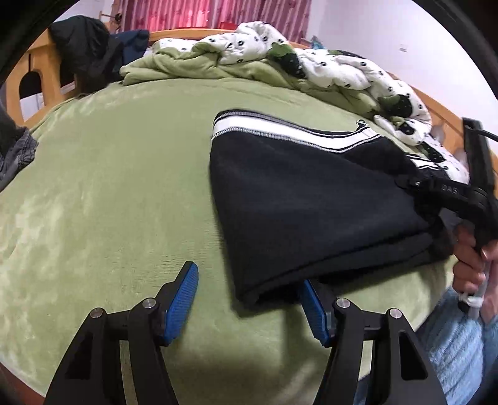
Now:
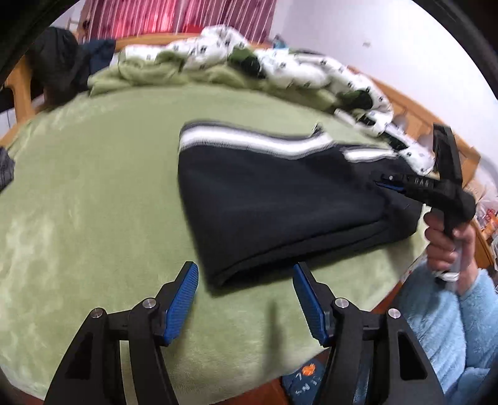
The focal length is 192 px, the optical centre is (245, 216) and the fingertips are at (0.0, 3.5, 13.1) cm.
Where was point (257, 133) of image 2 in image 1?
[298, 126]
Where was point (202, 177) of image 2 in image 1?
[236, 168]
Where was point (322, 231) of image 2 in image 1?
[368, 241]
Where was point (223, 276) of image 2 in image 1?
[257, 291]
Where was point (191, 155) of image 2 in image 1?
[226, 142]
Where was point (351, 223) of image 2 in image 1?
[396, 232]
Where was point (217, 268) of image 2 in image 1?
[251, 279]
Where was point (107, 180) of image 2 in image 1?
[130, 167]
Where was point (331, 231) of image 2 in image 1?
[378, 240]
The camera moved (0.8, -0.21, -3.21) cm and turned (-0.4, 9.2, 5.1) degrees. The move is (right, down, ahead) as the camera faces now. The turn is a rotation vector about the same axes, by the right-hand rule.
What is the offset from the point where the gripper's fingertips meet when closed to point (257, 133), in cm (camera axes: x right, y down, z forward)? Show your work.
Match in image 1: (298, 126)
Lens distortion: too large to triangulate
Depth by eye ≈ 29.4 cm
Right of the camera ≈ 2.0 cm
Down from the camera ≈ -13.5 cm
From the fingertips = (right, down, depth) - fingertips = (2.0, -13.5, 29.4) - (0.0, 3.5, 13.1) = (2.0, -17.0, 16.3) cm
Would closing now pinch that exact spot? no
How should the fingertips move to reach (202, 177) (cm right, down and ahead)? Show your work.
Match in image 1: (236, 168)
Lens distortion: small
Without the rotation = (236, 168) rotated by (0.4, -9.2, -5.1) degrees = (200, 168)
Disparity in y = 168 - 177 = -9 px, too small to triangulate
Depth by eye ≈ 20.7 cm
Right of the camera ≈ -4.8 cm
Down from the camera ≈ -4.3 cm
From the fingertips = (right, down, depth) - fingertips = (-4.8, -4.3, 20.7) - (0.0, 3.5, 13.1) = (-4.8, -7.8, 7.6) cm
Would closing now pinch that exact spot? no
